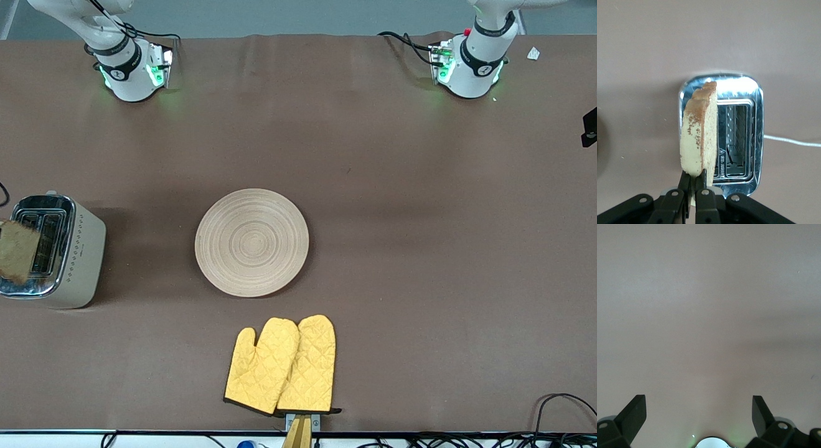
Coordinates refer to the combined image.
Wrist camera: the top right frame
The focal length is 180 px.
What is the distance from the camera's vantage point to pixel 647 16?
448 mm

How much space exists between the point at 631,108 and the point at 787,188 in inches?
20.66

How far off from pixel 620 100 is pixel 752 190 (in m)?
0.402

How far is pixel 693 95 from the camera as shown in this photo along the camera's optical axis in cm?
17.6

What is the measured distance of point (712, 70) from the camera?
1.575 ft

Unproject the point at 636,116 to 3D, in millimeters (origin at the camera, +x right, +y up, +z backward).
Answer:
(-204, -14, -500)

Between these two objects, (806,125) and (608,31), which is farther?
(806,125)

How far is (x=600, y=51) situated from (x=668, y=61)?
179mm

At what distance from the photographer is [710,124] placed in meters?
0.174

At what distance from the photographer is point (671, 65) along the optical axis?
1.555 feet

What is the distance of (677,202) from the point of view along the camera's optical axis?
107 mm

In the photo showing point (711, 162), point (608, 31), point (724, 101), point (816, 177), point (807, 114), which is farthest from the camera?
point (816, 177)

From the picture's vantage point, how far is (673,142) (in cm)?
51.8

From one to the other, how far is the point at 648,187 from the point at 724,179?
309mm

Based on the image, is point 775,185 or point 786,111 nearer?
point 786,111

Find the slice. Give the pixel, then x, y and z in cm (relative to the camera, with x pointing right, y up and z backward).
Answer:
[700, 130], at (-0.7, -1.4, -13.8)

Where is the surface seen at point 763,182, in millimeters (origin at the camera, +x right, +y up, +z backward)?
(169, -218, -554)

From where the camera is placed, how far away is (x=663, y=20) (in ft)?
1.480
